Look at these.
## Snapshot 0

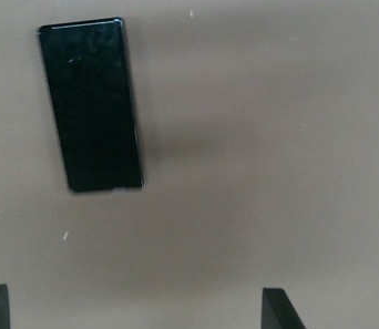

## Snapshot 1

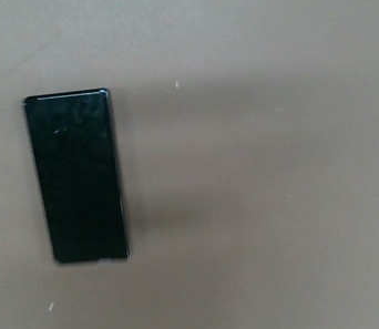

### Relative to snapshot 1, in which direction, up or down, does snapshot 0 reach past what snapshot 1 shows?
down

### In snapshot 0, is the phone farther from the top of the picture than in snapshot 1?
no

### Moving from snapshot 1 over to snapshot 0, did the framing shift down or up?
down

